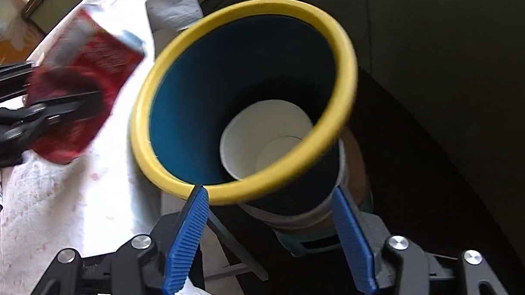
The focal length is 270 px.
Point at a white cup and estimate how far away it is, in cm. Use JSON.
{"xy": [261, 133], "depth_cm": 38.7}
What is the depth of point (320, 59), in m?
0.274
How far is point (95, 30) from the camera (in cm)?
13.5
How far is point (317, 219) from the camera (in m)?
0.455
